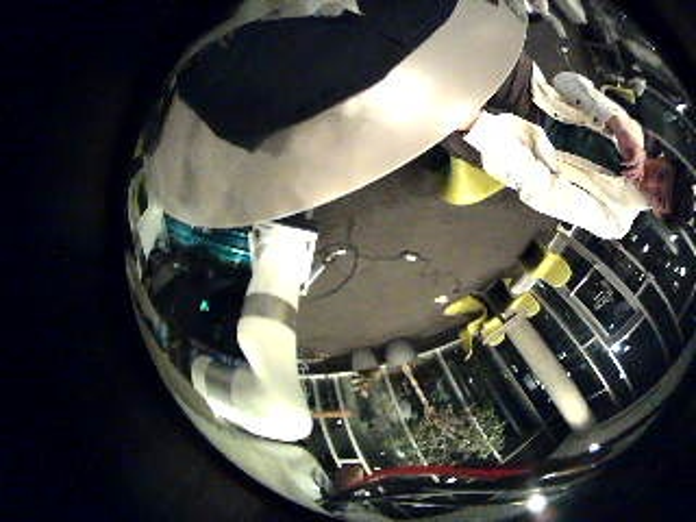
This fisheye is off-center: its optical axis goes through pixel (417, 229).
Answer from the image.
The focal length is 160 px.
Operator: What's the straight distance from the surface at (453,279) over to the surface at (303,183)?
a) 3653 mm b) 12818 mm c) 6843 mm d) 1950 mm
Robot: d
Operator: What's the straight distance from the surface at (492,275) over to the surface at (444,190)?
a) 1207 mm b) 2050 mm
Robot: b
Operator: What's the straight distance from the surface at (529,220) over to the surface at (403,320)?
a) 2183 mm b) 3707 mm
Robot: a
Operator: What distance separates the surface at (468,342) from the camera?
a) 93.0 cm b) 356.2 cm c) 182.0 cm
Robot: c
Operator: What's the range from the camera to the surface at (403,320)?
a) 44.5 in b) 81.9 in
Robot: b
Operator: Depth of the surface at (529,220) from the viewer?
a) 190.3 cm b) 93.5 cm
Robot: a
